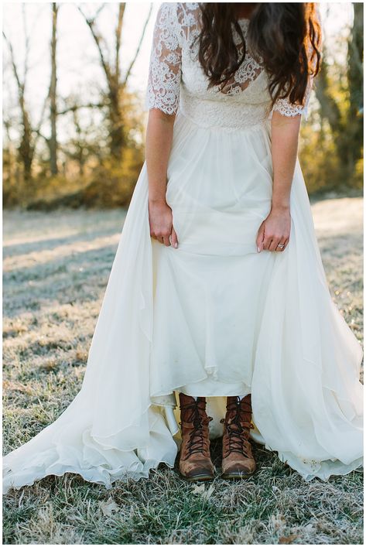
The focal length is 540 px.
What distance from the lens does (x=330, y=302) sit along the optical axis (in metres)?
2.01

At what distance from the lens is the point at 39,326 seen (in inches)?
143

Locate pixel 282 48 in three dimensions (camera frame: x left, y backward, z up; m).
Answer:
(-0.30, -1.64, 0.68)

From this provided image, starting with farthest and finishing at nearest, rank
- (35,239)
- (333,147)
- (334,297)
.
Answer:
(333,147)
(35,239)
(334,297)

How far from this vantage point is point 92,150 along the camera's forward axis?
1491 cm

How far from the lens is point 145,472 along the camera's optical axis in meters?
1.94

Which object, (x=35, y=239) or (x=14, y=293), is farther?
(x=35, y=239)

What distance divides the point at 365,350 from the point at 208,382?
46.6 inches

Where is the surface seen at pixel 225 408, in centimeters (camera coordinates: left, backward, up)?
(-18, -229, -57)

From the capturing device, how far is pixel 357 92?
9.20 metres

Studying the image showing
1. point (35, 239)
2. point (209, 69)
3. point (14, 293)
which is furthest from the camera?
point (35, 239)

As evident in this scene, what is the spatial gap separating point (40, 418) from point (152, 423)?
0.63 metres

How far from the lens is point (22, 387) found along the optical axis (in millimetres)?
2672

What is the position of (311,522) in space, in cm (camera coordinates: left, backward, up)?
(-40, -169, -77)

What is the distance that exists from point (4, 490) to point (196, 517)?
0.67 m

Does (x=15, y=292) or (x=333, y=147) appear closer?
(x=15, y=292)

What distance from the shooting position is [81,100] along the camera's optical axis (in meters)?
14.6

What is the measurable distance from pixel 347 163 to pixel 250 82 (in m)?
12.0

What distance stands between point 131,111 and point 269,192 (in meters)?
12.3

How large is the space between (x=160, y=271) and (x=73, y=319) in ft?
6.11

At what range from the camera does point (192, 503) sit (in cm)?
179

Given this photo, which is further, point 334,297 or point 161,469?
point 334,297

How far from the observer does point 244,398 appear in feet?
6.83
